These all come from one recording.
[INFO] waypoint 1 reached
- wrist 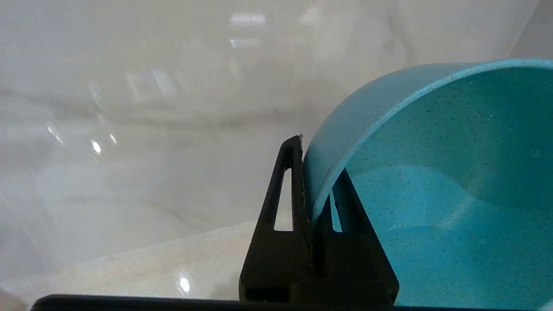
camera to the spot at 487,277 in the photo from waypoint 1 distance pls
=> 0.144 meters.
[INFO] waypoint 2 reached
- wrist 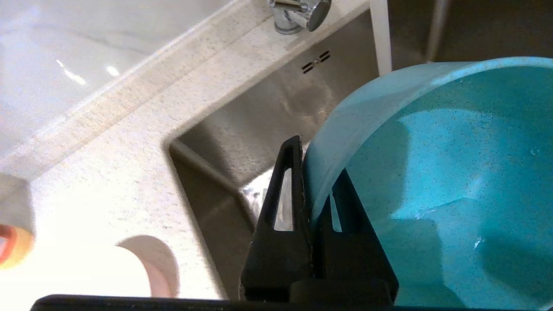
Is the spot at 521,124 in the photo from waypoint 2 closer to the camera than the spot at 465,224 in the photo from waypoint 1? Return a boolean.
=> True
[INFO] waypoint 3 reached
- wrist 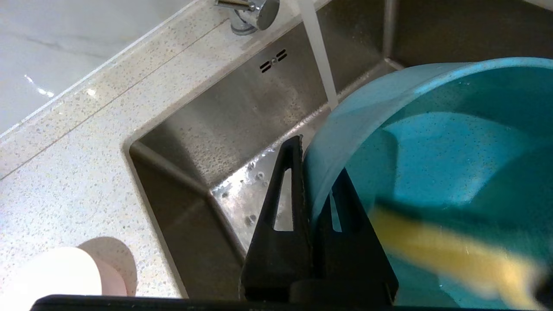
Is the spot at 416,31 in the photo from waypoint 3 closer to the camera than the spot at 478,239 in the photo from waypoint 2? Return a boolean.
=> False
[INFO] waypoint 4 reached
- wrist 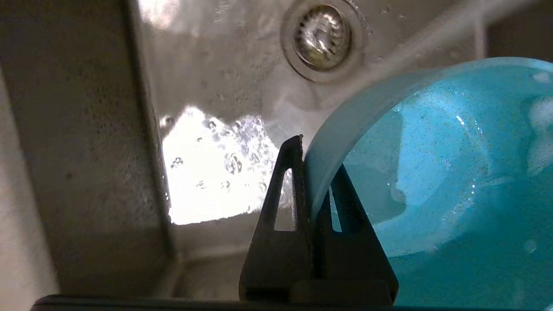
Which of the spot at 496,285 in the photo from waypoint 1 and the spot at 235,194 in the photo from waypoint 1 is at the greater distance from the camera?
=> The spot at 235,194 in the photo from waypoint 1.
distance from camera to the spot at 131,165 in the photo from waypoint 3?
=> 0.378 meters.
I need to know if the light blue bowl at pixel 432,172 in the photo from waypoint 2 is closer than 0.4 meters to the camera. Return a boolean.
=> True
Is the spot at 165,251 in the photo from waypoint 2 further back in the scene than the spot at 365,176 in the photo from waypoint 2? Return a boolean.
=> True
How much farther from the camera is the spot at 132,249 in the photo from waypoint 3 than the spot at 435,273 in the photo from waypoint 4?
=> 0.162 meters.
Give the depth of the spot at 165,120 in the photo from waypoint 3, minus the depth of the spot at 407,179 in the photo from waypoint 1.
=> 0.243 meters.
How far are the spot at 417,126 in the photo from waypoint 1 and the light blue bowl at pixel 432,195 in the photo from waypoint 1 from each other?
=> 0.046 meters.
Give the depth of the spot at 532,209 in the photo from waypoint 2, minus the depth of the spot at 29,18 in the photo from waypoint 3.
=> -0.219 meters.
